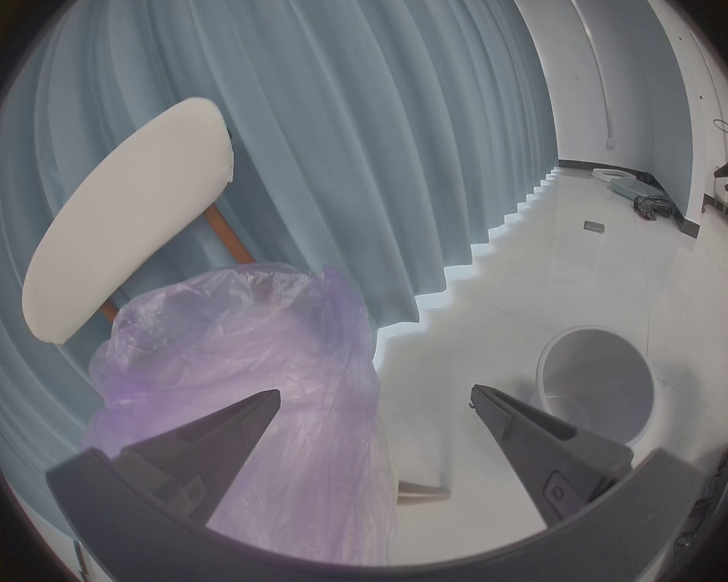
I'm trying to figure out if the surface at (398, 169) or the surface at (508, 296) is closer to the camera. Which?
the surface at (398, 169)
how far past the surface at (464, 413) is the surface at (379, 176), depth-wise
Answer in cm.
approx. 8.2 cm
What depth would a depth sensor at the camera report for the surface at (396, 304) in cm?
approx. 65.7 cm
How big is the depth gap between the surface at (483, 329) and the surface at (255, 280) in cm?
approx. 39.5 cm
